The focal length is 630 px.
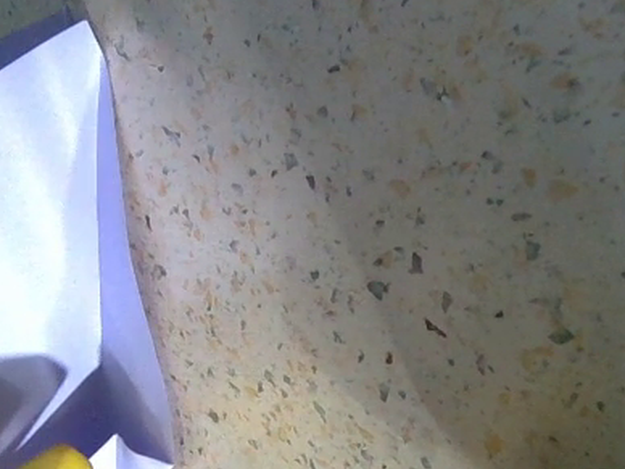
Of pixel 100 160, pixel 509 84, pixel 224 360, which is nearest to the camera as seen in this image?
pixel 509 84

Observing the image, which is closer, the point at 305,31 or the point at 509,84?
the point at 509,84

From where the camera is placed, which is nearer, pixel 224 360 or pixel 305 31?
pixel 305 31

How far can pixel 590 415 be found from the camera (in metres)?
0.08

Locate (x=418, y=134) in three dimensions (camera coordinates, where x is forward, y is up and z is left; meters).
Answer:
(0.088, 0.014, -0.015)

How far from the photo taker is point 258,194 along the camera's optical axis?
11.8cm

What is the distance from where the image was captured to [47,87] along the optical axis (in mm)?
150

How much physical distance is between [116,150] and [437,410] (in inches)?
3.93

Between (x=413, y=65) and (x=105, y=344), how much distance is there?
5.44 inches

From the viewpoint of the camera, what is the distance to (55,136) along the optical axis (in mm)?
156

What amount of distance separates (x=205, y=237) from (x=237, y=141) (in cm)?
2.5

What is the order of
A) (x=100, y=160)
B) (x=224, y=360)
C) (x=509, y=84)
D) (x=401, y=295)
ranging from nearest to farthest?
(x=509, y=84)
(x=401, y=295)
(x=224, y=360)
(x=100, y=160)

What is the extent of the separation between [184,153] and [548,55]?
0.269 ft

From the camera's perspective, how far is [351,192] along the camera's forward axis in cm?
10.0

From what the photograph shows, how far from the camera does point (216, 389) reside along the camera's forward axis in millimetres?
148

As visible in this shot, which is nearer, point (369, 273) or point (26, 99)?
point (369, 273)

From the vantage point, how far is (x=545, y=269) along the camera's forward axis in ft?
0.25

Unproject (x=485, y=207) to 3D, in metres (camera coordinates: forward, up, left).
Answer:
(0.082, 0.004, -0.023)

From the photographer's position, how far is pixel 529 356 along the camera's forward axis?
0.08m

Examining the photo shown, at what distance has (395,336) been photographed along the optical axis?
0.328 ft

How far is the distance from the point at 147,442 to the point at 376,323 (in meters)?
0.11

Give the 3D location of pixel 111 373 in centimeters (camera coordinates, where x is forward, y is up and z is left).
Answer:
(19.2, -4.1, 5.9)
